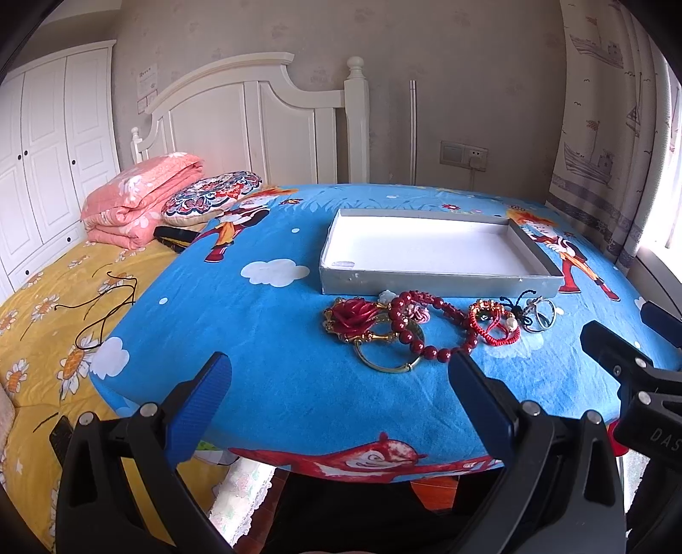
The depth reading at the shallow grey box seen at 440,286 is 25.7 centimeters.
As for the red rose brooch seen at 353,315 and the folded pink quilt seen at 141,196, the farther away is the folded pink quilt.
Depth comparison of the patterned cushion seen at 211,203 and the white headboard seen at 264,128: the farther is the white headboard.
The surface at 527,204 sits 55.0 centimeters from the camera.
